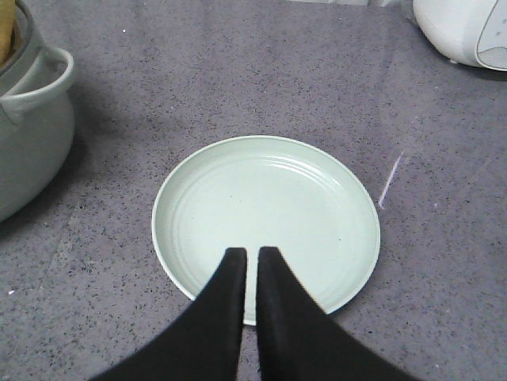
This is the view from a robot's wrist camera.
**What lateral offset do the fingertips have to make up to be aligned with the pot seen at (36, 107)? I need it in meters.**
Roughly 0.159 meters left.

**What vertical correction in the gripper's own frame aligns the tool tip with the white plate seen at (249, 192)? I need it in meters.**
It's 0.080 meters down in the gripper's frame.

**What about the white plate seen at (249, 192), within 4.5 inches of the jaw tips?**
Nope.

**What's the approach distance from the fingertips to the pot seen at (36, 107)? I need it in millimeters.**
That'd be 195 millimeters.

